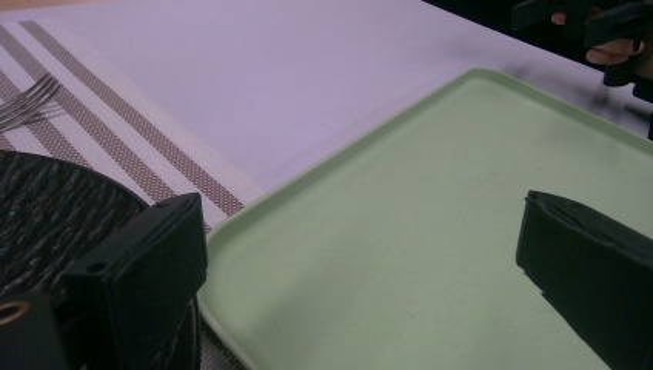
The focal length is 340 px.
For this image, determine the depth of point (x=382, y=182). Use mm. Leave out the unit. 218
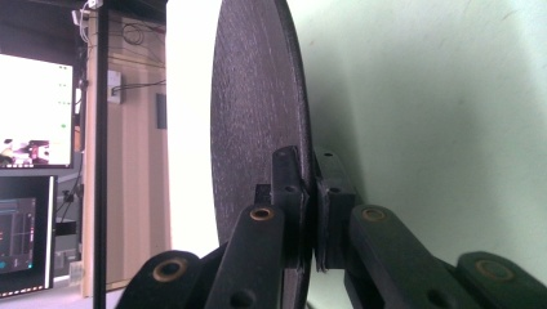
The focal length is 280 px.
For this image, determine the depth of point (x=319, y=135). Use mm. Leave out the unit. 215
